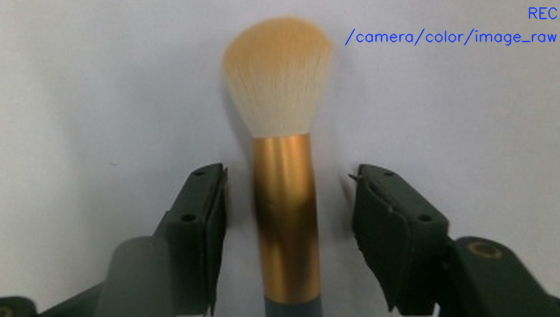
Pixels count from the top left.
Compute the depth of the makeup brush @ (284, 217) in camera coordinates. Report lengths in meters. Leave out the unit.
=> 0.090
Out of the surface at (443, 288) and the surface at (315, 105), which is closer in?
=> surface at (443, 288)
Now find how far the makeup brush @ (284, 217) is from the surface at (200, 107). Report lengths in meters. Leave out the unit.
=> 0.044
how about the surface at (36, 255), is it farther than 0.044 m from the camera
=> yes
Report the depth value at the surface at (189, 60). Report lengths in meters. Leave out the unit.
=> 0.104
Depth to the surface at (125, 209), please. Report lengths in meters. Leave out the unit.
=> 0.106
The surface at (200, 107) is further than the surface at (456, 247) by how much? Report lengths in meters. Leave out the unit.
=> 0.040
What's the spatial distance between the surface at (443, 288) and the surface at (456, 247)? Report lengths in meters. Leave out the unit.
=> 0.009
